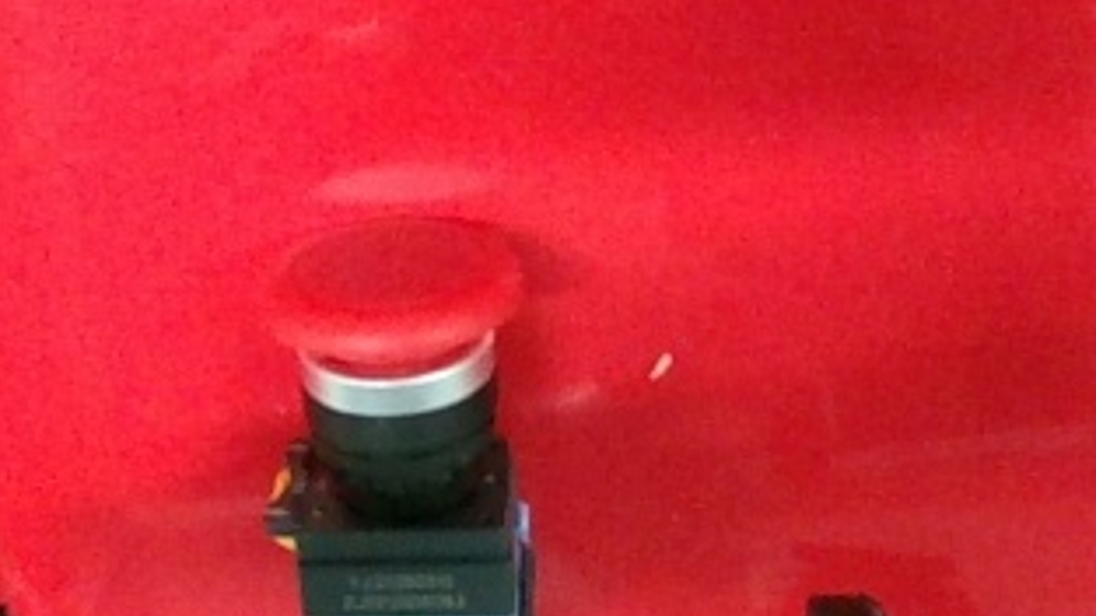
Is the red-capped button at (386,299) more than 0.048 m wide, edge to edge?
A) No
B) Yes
A) No
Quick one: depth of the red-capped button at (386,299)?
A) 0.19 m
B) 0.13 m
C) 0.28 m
A) 0.19 m
